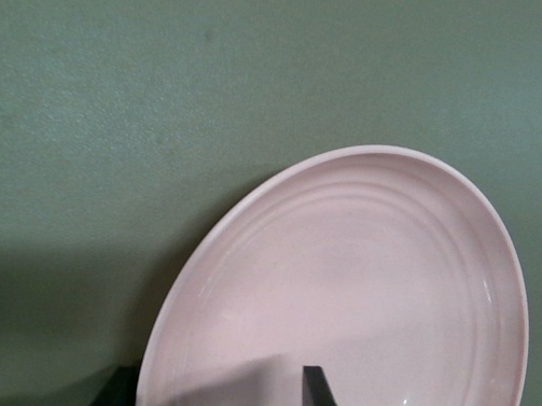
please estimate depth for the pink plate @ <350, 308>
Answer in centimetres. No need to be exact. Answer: 19 cm
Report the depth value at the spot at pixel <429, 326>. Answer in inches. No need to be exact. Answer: 9 in
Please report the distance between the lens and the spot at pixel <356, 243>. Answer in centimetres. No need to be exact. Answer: 19 cm
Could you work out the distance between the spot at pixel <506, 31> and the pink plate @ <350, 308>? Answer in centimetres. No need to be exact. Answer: 18 cm
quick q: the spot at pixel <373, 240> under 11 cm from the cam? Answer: No
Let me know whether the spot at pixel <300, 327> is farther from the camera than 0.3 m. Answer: No
